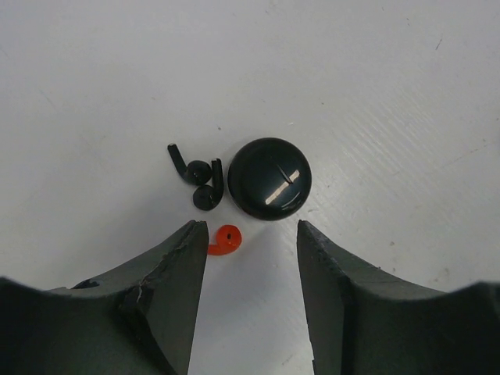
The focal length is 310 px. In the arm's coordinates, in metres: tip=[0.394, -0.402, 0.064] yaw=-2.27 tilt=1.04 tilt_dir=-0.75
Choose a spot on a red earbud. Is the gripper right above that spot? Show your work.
Red earbud: at (228, 237)
Where the gripper would land: (245, 230)
Error right in the image ≈ -0.010 m
Error up in the image ≈ -0.004 m
Image right, in the arm's axes = (cos(yaw), sin(yaw)) = (cos(-2.27), sin(-2.27)) = (-0.644, -0.765)
Image up, in the arm's axes = (-sin(yaw), cos(yaw)) = (0.765, -0.644)
Move = error right × image right + error up × image up = -0.010 × (-0.644, -0.765) + (-0.004) × (0.765, -0.644) = (0.003, 0.010) m
Target = tip + move = (0.394, -0.402) + (0.003, 0.010) = (0.397, -0.392) m
Distance to move = √(0.003² + 0.010²) = 0.010 m
Lined up (within 0.02 m)? 0.010 < 0.02, so yes
